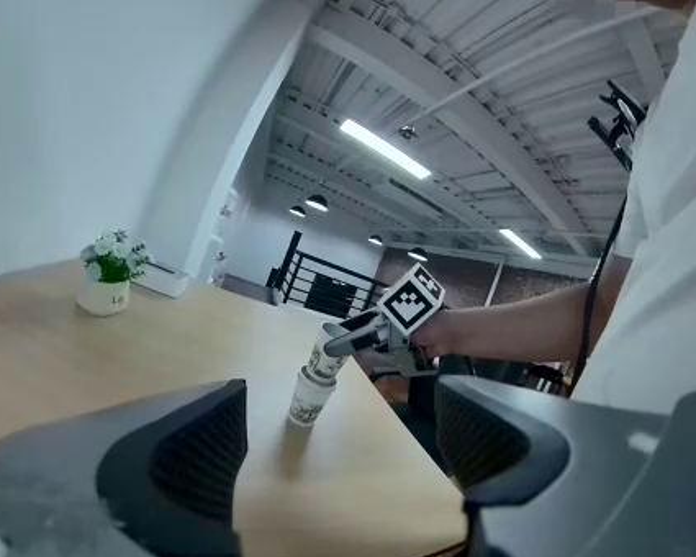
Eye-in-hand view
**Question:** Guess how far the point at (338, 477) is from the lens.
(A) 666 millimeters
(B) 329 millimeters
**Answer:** B

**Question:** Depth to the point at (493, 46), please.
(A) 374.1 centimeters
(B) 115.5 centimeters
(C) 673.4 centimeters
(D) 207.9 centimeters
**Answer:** B

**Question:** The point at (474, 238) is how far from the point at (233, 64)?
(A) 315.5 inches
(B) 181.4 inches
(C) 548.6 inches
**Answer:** B

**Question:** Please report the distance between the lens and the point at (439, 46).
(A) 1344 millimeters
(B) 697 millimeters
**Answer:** A

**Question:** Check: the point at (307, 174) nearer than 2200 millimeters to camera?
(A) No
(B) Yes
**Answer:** A

